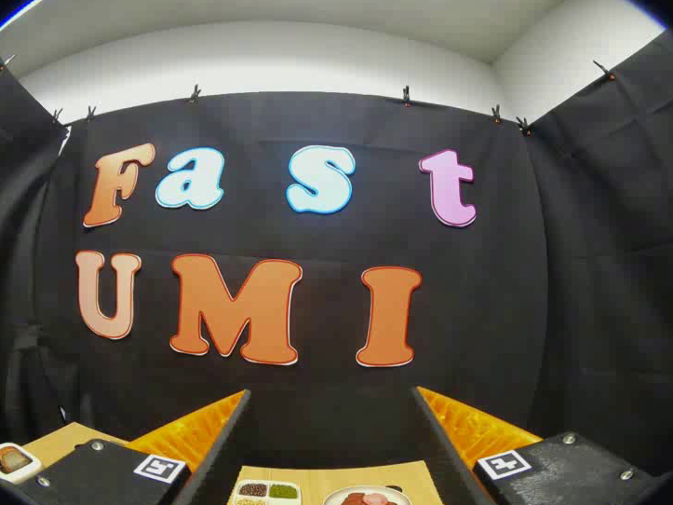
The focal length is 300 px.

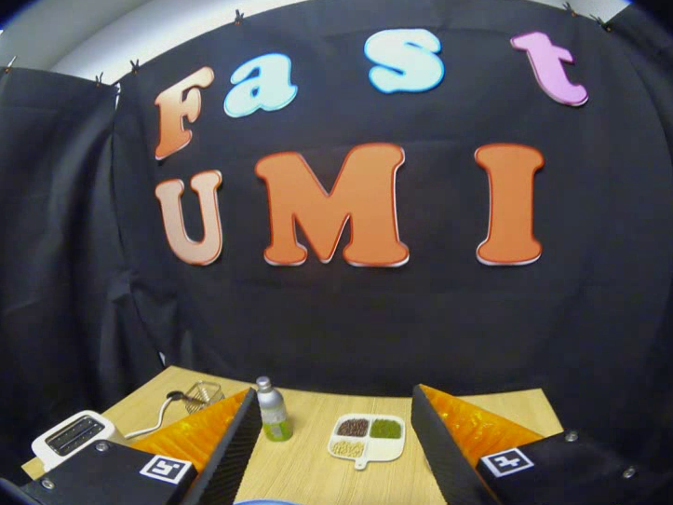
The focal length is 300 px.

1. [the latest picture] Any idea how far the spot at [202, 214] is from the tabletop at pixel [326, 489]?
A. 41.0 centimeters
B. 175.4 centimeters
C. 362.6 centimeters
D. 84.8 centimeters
D
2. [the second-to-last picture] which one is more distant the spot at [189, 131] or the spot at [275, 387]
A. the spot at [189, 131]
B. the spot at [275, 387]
A
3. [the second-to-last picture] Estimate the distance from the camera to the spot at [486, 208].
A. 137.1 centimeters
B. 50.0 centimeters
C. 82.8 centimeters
C
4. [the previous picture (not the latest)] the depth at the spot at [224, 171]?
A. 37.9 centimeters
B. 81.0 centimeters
B
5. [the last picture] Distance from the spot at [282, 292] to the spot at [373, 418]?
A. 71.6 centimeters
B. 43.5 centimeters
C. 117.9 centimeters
B
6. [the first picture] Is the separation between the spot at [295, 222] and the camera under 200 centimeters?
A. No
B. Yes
B
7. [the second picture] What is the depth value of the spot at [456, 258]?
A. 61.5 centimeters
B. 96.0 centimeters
A
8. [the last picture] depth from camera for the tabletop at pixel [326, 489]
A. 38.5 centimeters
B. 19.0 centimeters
A
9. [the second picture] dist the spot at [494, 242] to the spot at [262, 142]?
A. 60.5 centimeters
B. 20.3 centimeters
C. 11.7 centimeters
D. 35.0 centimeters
A
